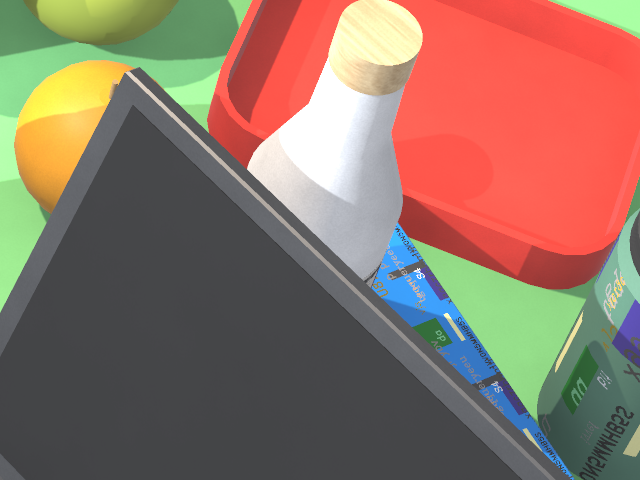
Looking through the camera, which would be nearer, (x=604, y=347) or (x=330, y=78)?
(x=330, y=78)

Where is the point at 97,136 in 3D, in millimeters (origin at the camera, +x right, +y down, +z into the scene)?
(-80, -37, 1005)

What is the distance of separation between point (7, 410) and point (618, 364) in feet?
0.783

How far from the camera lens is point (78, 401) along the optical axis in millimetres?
1048

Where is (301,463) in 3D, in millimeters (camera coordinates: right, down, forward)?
(-7, 80, 989)

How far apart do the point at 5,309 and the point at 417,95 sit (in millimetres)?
272

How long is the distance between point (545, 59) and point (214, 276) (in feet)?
1.117

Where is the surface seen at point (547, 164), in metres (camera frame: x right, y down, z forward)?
(0.102, -0.034, 1.247)

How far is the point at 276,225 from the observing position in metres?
0.966

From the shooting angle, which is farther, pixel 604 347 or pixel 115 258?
pixel 604 347

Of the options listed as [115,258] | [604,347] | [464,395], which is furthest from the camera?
[604,347]

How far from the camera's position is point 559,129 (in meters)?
1.261

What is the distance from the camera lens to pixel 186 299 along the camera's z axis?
1.000 meters

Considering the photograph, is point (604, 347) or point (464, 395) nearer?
point (464, 395)

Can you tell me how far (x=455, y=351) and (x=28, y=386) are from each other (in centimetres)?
18.0

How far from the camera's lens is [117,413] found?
103.7cm

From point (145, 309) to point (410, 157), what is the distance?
25.0 cm

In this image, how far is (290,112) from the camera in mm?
1234

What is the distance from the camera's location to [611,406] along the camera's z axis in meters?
1.108

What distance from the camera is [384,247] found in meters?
1.043

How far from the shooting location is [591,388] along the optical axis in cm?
111.1

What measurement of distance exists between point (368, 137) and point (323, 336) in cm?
7.6

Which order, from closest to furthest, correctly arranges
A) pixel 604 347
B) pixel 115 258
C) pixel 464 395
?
pixel 464 395
pixel 115 258
pixel 604 347
